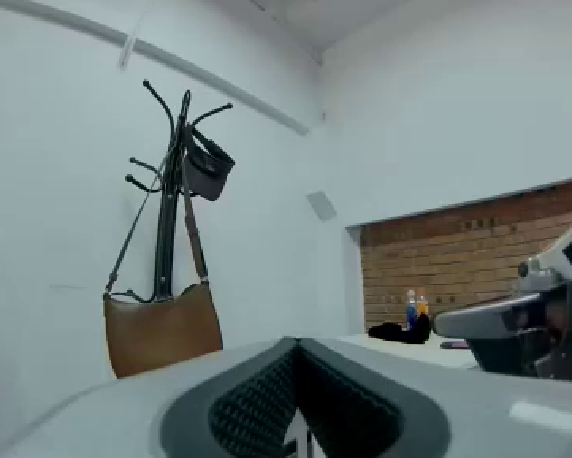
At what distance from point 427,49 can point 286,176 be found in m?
1.367

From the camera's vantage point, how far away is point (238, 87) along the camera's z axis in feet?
4.072

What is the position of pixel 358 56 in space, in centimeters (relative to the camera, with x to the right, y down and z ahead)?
(59.7, -144.7, 168.1)

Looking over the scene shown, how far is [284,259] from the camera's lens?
1.374 meters

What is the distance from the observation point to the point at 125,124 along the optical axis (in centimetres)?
84.8

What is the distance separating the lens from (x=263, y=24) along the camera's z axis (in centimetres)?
147.5

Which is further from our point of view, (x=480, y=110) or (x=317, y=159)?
(x=317, y=159)

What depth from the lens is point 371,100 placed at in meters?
1.561

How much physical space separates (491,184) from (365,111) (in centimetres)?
99.7

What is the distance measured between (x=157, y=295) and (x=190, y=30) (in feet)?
4.448

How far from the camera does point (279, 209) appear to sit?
1406 mm

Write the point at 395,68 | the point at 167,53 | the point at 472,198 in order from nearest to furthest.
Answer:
the point at 167,53
the point at 472,198
the point at 395,68

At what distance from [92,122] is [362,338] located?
1587 millimetres

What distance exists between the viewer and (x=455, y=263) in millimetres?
1194

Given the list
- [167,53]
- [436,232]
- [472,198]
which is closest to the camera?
[167,53]

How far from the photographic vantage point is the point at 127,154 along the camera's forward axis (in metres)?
0.849

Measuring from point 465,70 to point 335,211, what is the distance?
1270 millimetres

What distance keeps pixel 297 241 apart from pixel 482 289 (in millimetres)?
1119

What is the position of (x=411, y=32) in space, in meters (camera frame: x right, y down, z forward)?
(0.938, -1.500, 1.368)

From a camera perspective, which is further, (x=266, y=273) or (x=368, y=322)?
(x=368, y=322)

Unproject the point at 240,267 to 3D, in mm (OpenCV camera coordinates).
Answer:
(-226, 187, 1159)

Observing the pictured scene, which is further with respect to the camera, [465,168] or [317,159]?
[317,159]

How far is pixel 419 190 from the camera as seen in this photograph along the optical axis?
129.0 centimetres
